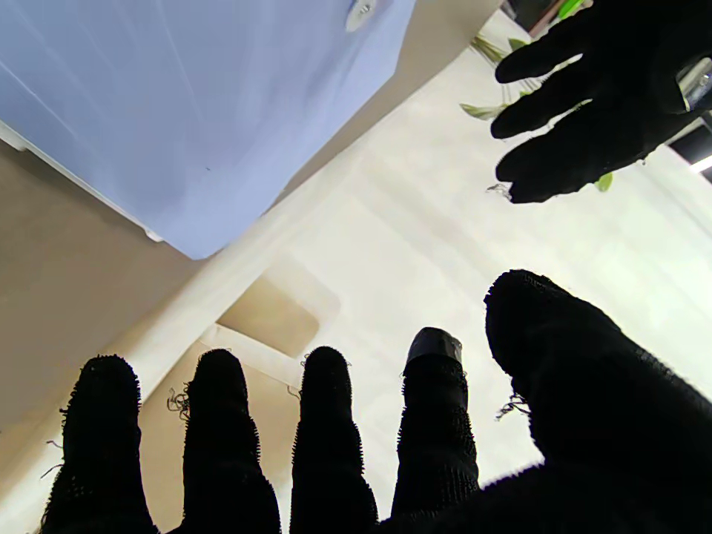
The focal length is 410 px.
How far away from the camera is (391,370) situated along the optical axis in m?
0.60

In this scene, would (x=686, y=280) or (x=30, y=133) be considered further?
(x=686, y=280)

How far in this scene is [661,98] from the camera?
0.16m

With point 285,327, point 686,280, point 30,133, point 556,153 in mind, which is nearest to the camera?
point 30,133

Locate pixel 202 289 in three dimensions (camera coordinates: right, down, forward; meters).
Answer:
(-0.211, 0.031, 0.537)

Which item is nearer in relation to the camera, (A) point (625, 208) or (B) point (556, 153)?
(B) point (556, 153)

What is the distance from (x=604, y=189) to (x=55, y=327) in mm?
949

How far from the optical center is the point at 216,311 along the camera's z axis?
545mm

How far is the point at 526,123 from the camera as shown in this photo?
0.846 feet

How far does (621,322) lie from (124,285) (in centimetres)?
79.4

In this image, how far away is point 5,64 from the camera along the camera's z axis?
98mm

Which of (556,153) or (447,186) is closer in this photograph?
(556,153)

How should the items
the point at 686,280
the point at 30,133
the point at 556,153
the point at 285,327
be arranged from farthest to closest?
the point at 686,280 → the point at 285,327 → the point at 556,153 → the point at 30,133

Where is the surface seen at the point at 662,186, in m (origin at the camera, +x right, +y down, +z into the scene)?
(0.658, -0.174, 0.929)

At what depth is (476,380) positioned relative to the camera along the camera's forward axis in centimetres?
62.9

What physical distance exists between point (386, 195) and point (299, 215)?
158 mm

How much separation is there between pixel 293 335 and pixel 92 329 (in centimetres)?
27.0

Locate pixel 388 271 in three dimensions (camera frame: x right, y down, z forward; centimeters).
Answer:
(4.9, 0.6, 64.4)

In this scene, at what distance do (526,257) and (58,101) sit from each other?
0.73 meters

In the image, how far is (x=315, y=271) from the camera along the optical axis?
23.86 inches

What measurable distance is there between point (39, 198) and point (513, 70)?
0.892 feet

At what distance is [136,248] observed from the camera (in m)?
0.28

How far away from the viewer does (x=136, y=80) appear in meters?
0.14
